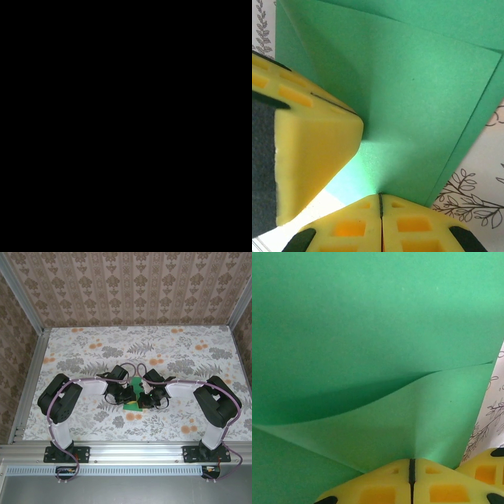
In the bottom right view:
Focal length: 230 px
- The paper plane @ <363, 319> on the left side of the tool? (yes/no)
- Yes
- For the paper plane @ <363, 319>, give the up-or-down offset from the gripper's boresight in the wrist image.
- 6.2 cm up
